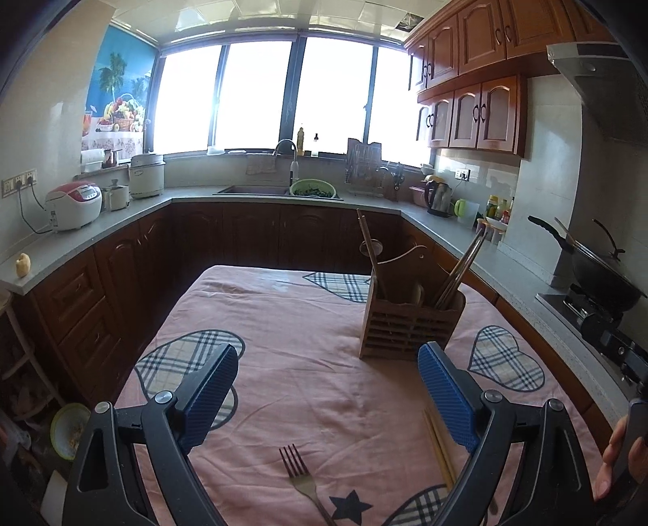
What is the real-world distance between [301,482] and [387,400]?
0.171 meters

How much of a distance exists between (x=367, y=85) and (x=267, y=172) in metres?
1.040

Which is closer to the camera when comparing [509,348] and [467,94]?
[509,348]

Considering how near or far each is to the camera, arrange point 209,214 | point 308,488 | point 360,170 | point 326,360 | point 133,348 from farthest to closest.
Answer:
point 360,170, point 209,214, point 133,348, point 326,360, point 308,488

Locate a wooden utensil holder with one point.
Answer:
(409,324)

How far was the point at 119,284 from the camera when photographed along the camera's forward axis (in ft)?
2.518

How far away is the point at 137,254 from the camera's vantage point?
88.5cm

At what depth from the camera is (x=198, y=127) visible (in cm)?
168.7

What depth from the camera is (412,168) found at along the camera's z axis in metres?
1.665

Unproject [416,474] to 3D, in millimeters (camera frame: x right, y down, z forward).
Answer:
(103, 226, 216)

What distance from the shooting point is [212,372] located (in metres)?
0.086

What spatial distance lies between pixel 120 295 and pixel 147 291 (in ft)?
0.615

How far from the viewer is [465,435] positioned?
0.064m

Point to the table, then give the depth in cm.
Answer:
[283, 332], 46.3 cm

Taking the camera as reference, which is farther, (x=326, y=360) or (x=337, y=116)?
(x=337, y=116)

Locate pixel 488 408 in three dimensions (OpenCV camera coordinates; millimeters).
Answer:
(53, 43, 64)

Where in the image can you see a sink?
(252, 190)

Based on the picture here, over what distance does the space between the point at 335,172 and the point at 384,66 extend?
39.84 inches

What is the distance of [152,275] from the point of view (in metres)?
0.998

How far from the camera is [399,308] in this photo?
365 millimetres

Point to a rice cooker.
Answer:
[74,204]

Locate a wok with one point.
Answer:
(603, 271)

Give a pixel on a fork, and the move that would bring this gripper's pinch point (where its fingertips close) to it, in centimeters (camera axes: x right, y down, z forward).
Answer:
[301, 480], offset (-2.6, 18.3, 8.1)
